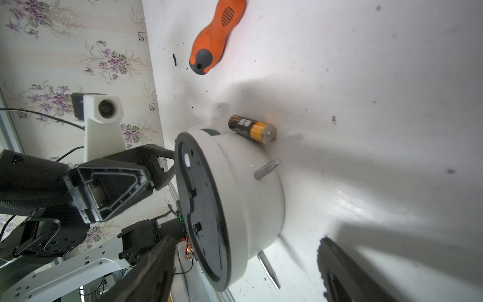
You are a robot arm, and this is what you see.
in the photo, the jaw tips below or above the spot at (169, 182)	Below.
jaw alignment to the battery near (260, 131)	12 millimeters right, 46 millimeters up.
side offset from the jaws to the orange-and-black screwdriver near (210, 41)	30 millimeters left.
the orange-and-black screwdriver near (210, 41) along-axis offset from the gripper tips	110 millimeters.
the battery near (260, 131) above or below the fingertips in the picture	Above.
